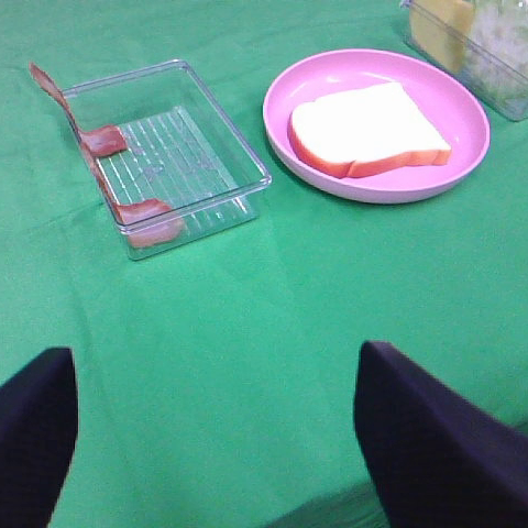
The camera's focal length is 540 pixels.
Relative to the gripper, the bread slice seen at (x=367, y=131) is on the right.
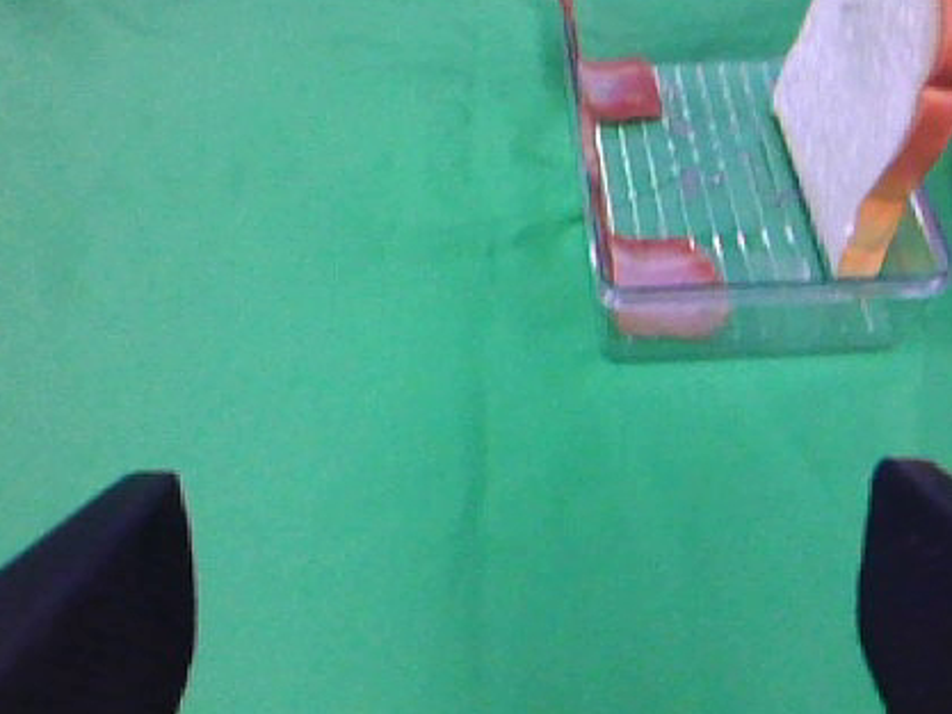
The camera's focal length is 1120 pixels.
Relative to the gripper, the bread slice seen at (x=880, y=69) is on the right.
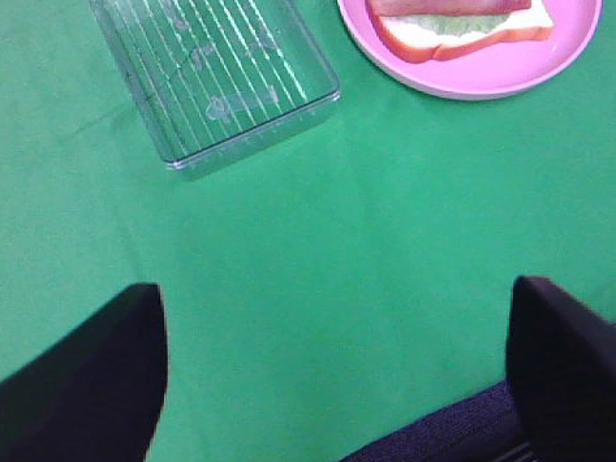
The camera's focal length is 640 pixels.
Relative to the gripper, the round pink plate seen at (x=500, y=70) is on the right.
